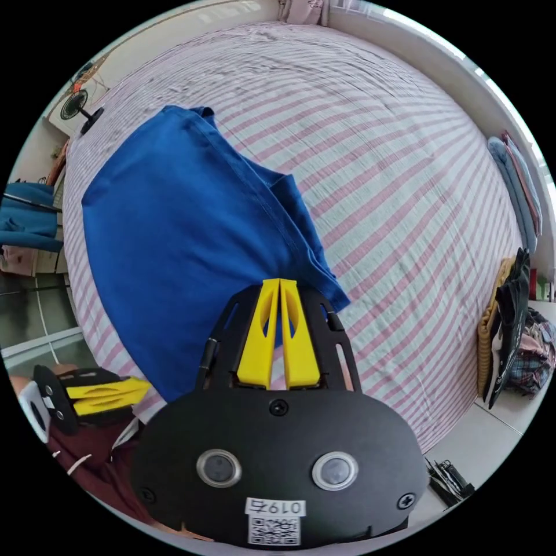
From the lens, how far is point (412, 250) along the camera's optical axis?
0.564 feet

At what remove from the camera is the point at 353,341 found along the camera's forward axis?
173 millimetres

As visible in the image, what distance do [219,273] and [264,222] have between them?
72 millimetres

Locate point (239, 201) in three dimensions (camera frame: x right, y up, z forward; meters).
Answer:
(-0.045, 0.089, 0.164)

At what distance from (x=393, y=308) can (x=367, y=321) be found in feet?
0.13

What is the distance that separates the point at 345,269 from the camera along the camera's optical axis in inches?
6.86

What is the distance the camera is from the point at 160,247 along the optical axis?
6.47 inches

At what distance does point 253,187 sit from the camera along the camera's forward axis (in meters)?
0.17

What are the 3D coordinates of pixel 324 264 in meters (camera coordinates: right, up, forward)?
(0.046, 0.018, 0.167)

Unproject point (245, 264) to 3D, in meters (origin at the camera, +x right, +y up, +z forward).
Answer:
(-0.036, 0.018, 0.165)

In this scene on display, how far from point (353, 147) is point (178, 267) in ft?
0.92

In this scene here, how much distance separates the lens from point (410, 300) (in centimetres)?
17.1

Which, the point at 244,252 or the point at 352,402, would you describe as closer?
the point at 352,402

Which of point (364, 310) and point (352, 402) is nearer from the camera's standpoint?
point (352, 402)

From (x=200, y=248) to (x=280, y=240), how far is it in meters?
0.09

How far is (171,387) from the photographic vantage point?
0.17 meters

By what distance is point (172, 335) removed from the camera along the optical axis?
0.17 metres

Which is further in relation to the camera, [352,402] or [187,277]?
[187,277]

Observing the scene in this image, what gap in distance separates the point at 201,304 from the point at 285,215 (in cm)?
13.3

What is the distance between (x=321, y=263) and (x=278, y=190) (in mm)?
89

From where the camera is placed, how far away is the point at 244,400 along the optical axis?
4.5 cm
